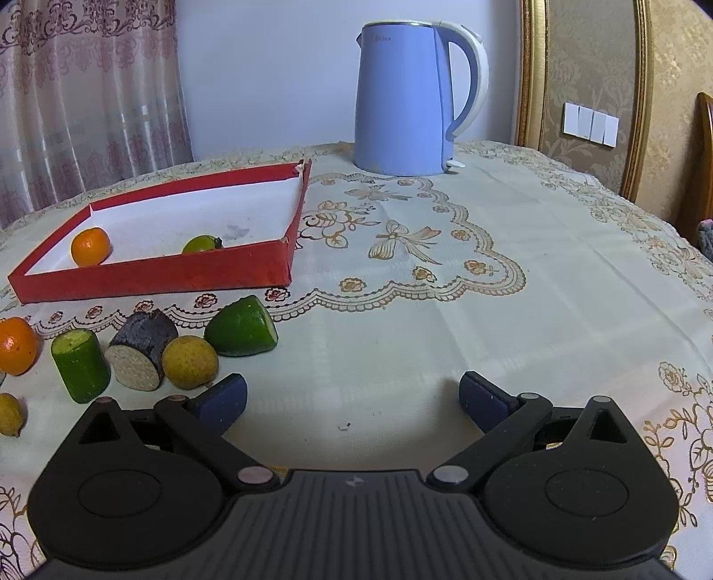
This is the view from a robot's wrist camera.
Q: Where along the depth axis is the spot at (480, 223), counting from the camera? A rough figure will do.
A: 12in
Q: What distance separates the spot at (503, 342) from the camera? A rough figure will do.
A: 7in
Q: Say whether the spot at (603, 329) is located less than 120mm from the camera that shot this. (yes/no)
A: no
